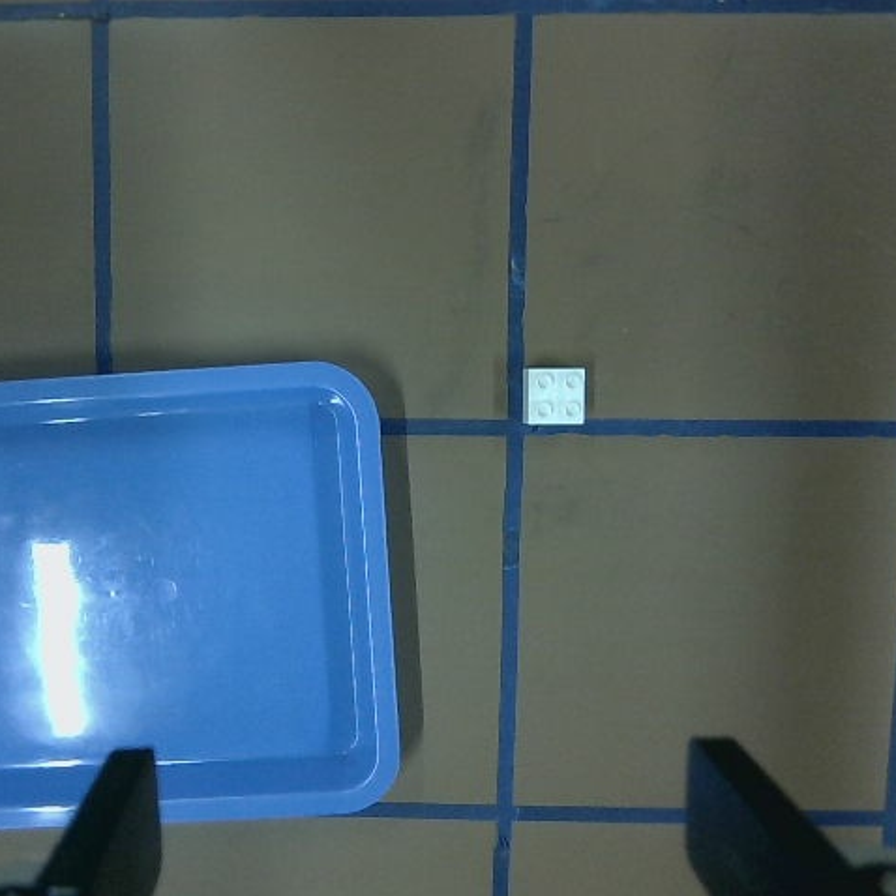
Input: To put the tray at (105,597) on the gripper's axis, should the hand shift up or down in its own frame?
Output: down
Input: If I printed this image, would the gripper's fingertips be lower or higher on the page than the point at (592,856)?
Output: higher
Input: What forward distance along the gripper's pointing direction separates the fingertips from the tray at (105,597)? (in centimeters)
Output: approx. 37.1 cm
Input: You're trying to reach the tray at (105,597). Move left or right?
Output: left
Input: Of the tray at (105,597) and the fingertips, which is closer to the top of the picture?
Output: the tray at (105,597)
